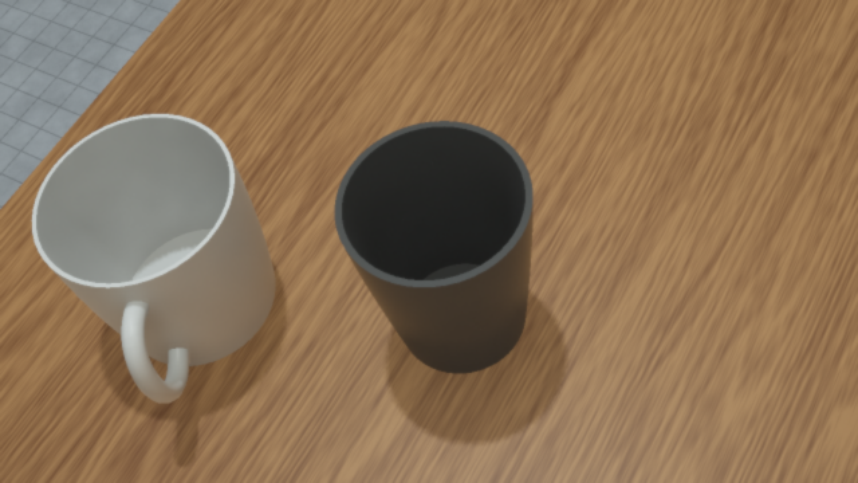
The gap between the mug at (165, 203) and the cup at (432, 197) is 5 centimeters.
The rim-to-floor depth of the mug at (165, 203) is 9 centimeters.
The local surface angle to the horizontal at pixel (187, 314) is 87 degrees.
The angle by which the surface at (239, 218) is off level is 89 degrees.
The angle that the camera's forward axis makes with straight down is 33 degrees.
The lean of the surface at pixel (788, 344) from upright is 90 degrees.
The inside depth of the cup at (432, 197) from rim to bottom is 10 centimeters.
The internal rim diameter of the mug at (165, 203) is 9 centimeters.
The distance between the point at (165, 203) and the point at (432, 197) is 15 centimeters.
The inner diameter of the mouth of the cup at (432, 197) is 8 centimeters.
